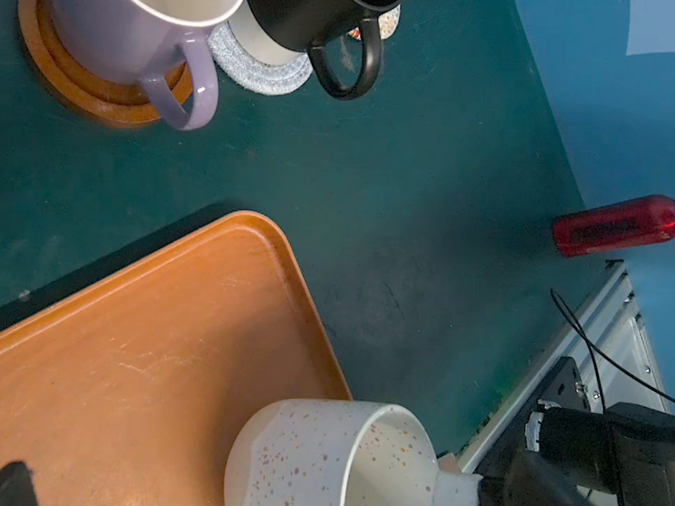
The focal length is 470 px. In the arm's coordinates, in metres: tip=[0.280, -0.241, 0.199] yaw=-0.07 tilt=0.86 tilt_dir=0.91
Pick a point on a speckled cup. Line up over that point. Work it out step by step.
Speckled cup: pixel (332, 467)
Where the gripper would land: (70, 380)
Error right in the image ≈ 0.102 m
Error up in the image ≈ -0.035 m
Image right, in the arm's axes = (cos(yaw), sin(yaw)) = (cos(-0.07), sin(-0.07)) = (0.998, -0.070)
Image up, in the arm's axes = (-sin(yaw), cos(yaw)) = (0.070, 0.998)
Move = error right × image right + error up × image up = 0.102 × (0.998, -0.070) + (-0.035) × (0.070, 0.998) = (0.099, -0.042) m
Target = tip + move = (0.280, -0.241) + (0.099, -0.042) = (0.379, -0.283) m
Length of the move = √(0.099² + (-0.042)²) = 0.108 m
Lined up before the move (within 0.02 m)? 0.108 ≥ 0.02, so no
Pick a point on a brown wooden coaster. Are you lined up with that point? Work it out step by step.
Brown wooden coaster: pixel (113, 103)
Where the gripper would land: (70, 380)
Error right in the image ≈ 0.010 m
Error up in the image ≈ 0.141 m
Image right, in the arm's axes = (cos(yaw), sin(yaw)) = (cos(-0.07), sin(-0.07)) = (0.998, -0.070)
Image up, in the arm's axes = (-sin(yaw), cos(yaw)) = (0.070, 0.998)
Move = error right × image right + error up × image up = 0.010 × (0.998, -0.070) + 0.141 × (0.070, 0.998) = (0.020, 0.140) m
Target = tip + move = (0.280, -0.241) + (0.020, 0.140) = (0.300, -0.101) m
Length of the move = √(0.020² + 0.140²) = 0.141 m
Lined up (within 0.02 m)? 0.141 ≥ 0.02, so no
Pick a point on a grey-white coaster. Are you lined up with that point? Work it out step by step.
Grey-white coaster: pixel (272, 80)
Where the gripper would land: (70, 380)
Error right in the image ≈ 0.122 m
Error up in the image ≈ 0.186 m
Image right, in the arm's axes = (cos(yaw), sin(yaw)) = (cos(-0.07), sin(-0.07)) = (0.998, -0.070)
Image up, in the arm's axes = (-sin(yaw), cos(yaw)) = (0.070, 0.998)
Move = error right × image right + error up × image up = 0.122 × (0.998, -0.070) + 0.186 × (0.070, 0.998) = (0.135, 0.177) m
Target = tip + move = (0.280, -0.241) + (0.135, 0.177) = (0.415, -0.064) m
Length of the move = √(0.135² + 0.177²) = 0.223 m
Lined up (within 0.02 m)? 0.223 ≥ 0.02, so no
